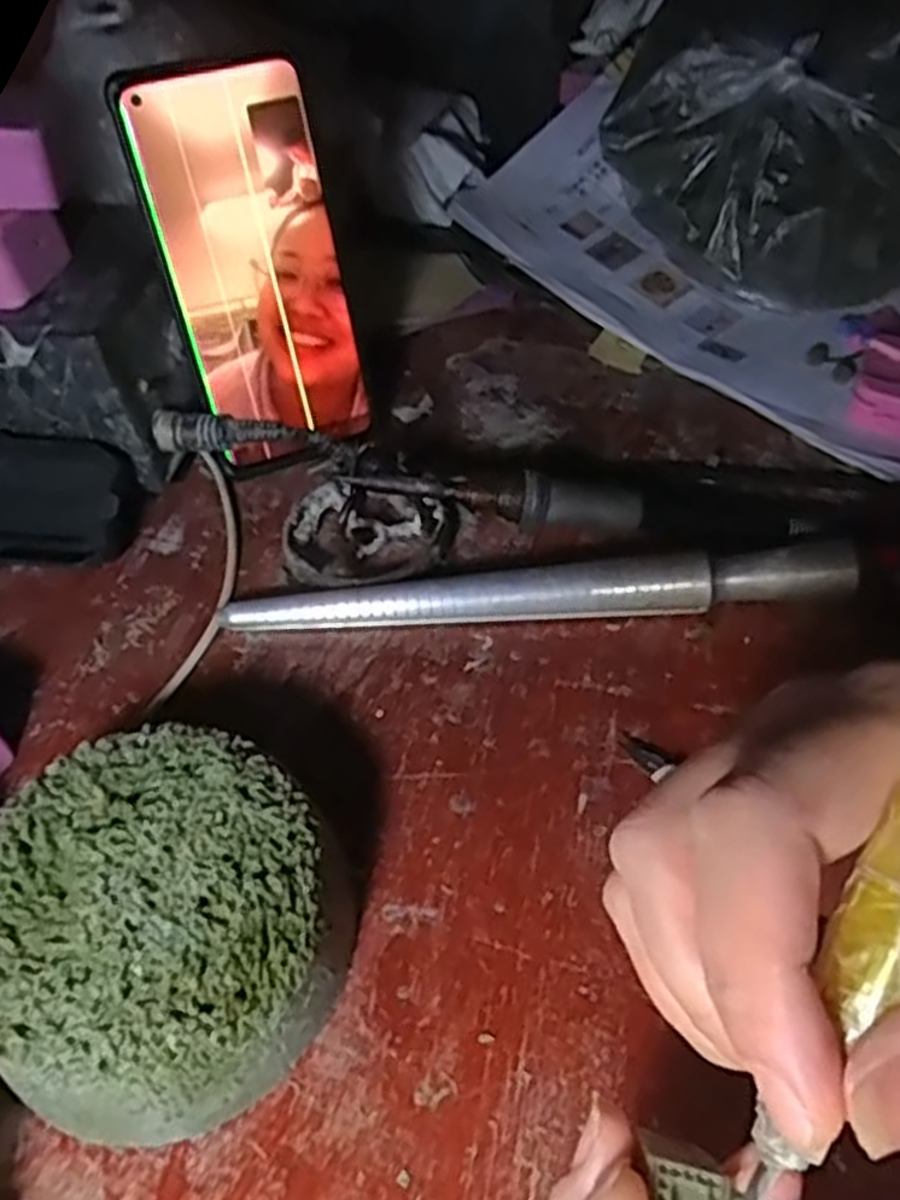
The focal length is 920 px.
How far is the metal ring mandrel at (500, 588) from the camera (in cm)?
35.4
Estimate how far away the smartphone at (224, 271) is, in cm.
38.0
